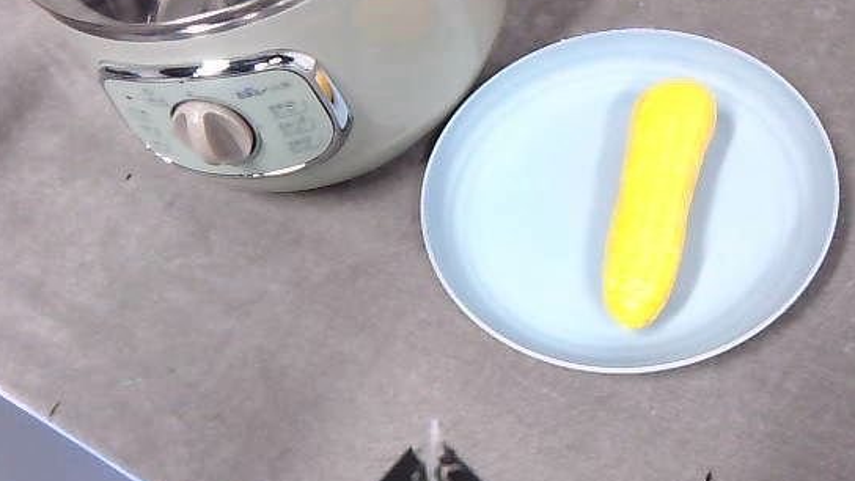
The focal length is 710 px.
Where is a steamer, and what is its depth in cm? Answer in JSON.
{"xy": [269, 62], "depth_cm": 31.8}
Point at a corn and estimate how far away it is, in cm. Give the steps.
Position in the image: (656, 201)
Endpoints: (617, 193), (689, 211)
Span in the image = sqrt((689 - 617)**2 + (211 - 193)**2) = 74 px
Actual span ~ 3.4 cm
Depth = focal length * actual span / span in the image = 710 * 3.4 / 74 = 32.6 cm
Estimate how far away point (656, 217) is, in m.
0.331
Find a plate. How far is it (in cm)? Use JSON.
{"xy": [511, 201], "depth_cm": 38.7}
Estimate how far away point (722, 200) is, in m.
0.362
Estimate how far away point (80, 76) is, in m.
0.514
